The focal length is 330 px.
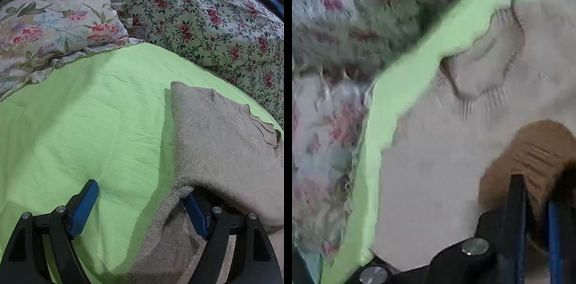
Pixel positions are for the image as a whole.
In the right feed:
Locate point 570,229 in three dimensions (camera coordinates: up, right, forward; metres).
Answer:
(-0.025, 0.036, 0.083)

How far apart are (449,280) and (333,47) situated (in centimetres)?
64.5

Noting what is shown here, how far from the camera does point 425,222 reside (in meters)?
0.362

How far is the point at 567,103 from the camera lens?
0.729 ft

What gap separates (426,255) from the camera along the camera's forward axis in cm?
34.0

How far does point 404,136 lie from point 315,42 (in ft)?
1.117

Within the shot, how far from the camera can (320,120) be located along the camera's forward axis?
0.680 metres

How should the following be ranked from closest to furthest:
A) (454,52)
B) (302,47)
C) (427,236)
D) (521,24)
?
(521,24) → (427,236) → (454,52) → (302,47)

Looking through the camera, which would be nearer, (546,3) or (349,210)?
(546,3)

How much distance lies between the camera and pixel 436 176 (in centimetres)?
36.5

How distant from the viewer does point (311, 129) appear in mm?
684

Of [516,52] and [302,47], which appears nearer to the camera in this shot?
[516,52]

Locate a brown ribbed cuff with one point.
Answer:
[537, 159]

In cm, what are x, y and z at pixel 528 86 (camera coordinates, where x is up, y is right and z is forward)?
(4.6, 7.8, 26.2)

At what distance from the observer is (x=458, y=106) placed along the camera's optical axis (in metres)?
0.352

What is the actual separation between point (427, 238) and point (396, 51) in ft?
1.221

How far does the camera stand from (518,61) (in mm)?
273

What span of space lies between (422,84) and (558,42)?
10.52 inches
